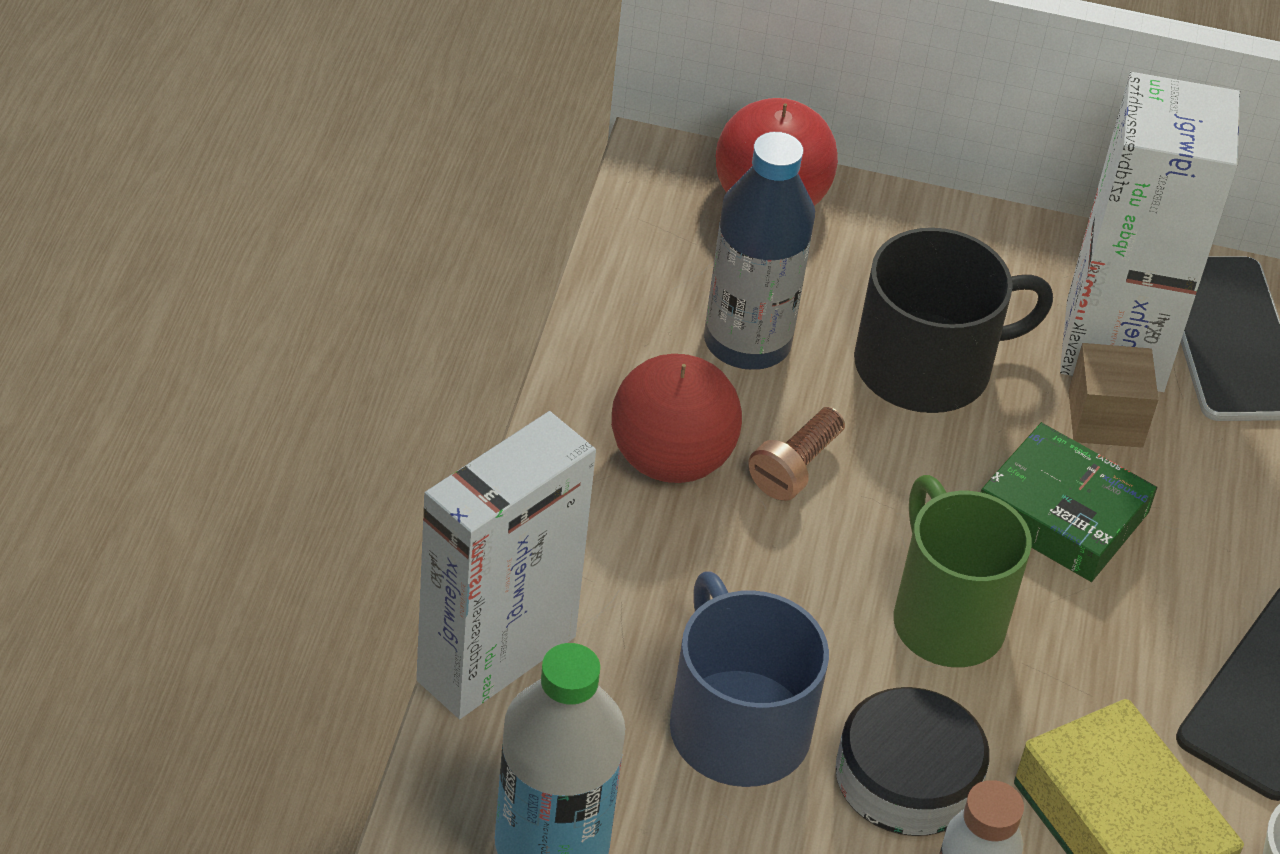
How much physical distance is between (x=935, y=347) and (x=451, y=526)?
404mm

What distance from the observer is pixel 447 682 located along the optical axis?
161.8cm

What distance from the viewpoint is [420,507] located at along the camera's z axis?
2.65 m

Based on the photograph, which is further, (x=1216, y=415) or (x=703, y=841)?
(x=1216, y=415)

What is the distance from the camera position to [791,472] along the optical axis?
68.48 inches

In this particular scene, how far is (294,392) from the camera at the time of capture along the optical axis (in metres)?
2.73

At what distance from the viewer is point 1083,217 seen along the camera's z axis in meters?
1.97

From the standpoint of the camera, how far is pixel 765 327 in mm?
1812

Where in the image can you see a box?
[1153,219]

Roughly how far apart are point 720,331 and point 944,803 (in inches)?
15.20

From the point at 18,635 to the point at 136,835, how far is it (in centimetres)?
24.2

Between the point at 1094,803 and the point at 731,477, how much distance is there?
0.33m

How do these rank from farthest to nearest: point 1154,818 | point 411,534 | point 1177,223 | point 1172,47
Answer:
point 411,534 → point 1172,47 → point 1177,223 → point 1154,818

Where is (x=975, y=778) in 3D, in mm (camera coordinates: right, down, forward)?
(189, 198, 1592)

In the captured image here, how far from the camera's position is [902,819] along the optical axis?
1.59 meters

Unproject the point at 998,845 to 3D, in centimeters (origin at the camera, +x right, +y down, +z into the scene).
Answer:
(18.9, 22.1, 148.9)

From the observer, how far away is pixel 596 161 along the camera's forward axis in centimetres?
299.1

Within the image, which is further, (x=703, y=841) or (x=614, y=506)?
(x=614, y=506)

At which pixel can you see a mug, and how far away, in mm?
(940, 294), 1869 mm
